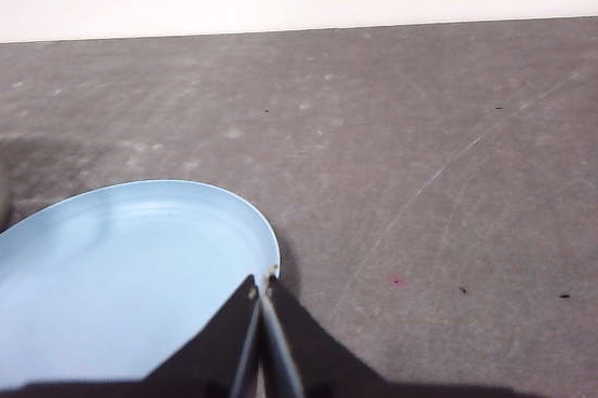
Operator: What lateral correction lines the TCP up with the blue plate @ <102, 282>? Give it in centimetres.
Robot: The left/right gap between the gripper fingers and the blue plate @ <102, 282> measures 10.2cm left.
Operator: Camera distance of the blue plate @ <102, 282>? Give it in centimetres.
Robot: The picture puts the blue plate @ <102, 282> at a depth of 31.5cm.
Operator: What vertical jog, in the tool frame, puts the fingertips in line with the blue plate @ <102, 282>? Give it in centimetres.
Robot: The up/down offset of the blue plate @ <102, 282> from the tool axis, in the gripper frame, is 9.5cm down.
